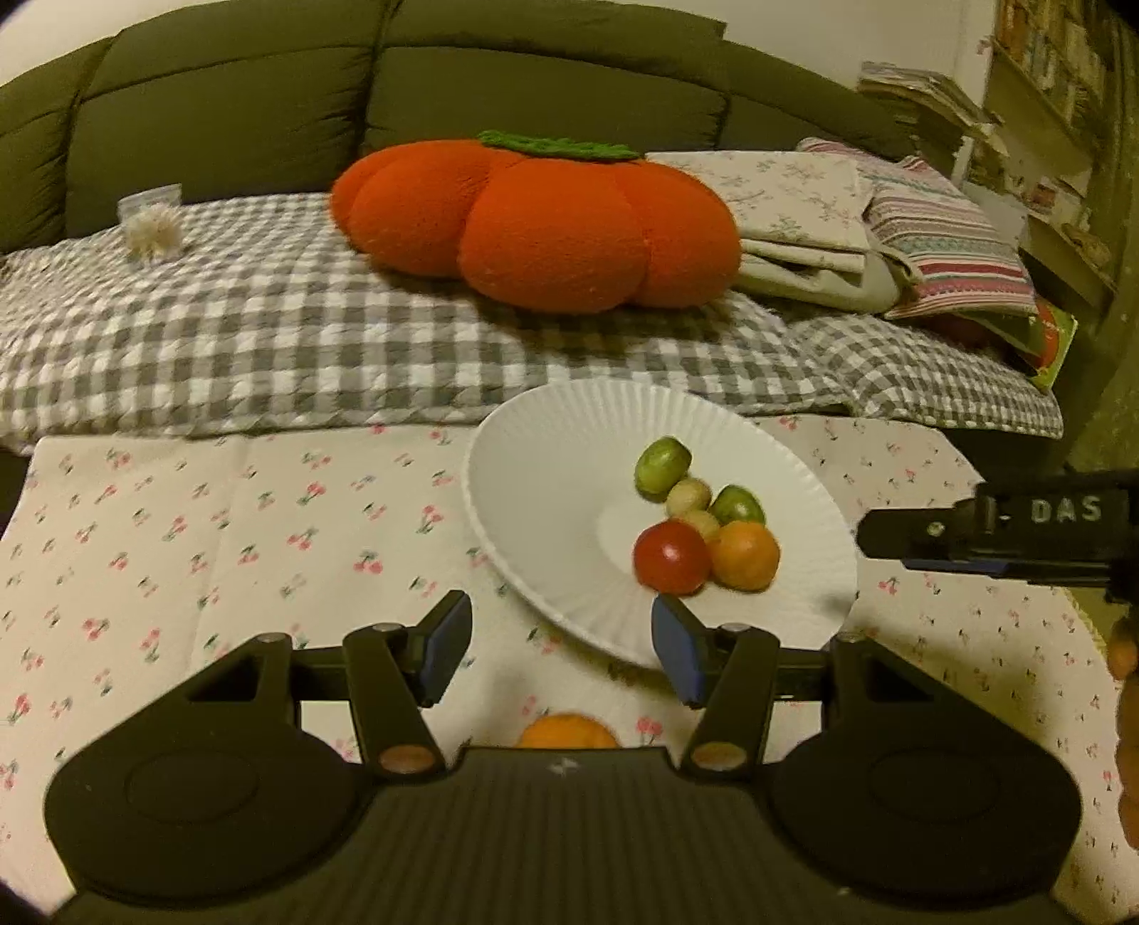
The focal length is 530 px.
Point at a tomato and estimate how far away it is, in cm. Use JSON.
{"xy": [670, 553], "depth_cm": 24.0}
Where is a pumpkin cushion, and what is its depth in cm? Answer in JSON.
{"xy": [539, 233], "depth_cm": 30.5}
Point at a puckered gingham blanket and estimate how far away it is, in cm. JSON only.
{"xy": [270, 326], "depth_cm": 30.3}
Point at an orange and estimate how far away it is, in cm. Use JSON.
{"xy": [745, 551], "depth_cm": 23.5}
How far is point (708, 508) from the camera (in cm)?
28.3
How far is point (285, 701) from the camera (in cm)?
6.8
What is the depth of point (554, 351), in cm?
35.6
